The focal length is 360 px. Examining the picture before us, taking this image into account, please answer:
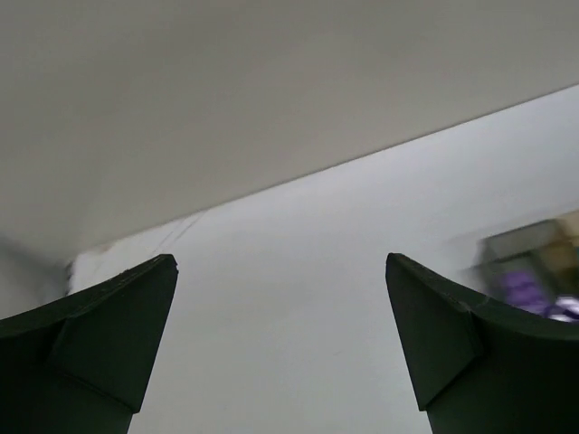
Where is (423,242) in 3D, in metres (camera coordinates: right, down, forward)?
(0.172, 0.027, 0.460)

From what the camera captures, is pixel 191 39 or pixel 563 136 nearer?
pixel 191 39

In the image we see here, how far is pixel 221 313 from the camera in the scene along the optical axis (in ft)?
1.583

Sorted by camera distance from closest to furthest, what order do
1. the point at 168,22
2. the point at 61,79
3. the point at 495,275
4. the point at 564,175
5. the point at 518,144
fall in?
1. the point at 168,22
2. the point at 61,79
3. the point at 495,275
4. the point at 564,175
5. the point at 518,144

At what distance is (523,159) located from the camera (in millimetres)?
482

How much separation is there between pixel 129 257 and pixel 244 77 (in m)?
0.350

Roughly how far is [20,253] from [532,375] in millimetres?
732

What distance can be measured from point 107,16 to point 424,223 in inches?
16.72

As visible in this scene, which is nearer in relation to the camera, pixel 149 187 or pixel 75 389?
pixel 75 389

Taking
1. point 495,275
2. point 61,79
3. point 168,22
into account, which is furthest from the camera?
point 495,275

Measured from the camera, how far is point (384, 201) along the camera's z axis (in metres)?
0.505

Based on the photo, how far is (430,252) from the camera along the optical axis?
45.1cm

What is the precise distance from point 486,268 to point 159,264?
0.408 metres

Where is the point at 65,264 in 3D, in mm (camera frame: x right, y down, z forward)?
(-406, 76, 628)

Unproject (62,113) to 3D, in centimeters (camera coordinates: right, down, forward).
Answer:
(-25.8, -12.2, 39.4)

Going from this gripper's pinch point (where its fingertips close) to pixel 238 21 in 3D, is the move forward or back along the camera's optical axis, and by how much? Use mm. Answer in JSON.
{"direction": "forward", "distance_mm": 200}

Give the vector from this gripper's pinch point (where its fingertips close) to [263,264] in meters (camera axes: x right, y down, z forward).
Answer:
(-0.034, 0.044, 0.353)

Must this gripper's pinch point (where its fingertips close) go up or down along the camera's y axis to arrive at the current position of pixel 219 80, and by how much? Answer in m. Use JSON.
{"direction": "up", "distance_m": 0.176}

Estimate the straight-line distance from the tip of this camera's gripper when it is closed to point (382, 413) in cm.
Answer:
31.3

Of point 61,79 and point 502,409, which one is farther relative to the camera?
point 61,79

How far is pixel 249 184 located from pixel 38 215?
12.48 inches

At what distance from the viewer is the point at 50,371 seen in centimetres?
7.5

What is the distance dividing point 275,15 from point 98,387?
363 mm

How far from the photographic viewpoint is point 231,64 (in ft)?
1.267

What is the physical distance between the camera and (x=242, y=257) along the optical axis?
51.8cm

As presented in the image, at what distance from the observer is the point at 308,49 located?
0.389 meters

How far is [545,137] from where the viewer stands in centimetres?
49.0
